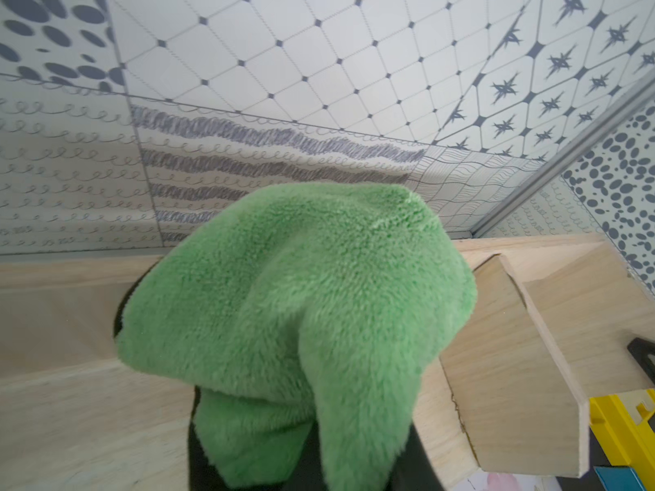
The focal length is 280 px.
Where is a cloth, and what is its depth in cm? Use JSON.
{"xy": [301, 309], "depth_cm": 7.4}
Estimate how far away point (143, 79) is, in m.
0.276
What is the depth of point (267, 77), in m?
0.311
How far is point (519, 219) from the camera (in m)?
0.770
